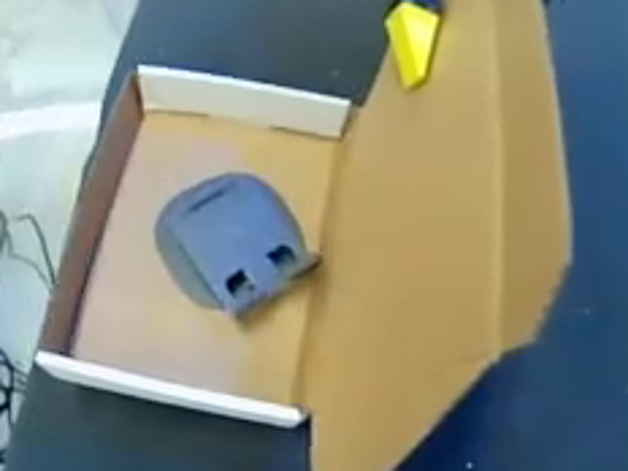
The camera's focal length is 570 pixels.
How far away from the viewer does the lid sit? 187 millimeters.
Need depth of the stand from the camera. 336 millimeters.
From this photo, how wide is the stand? 83 millimeters.
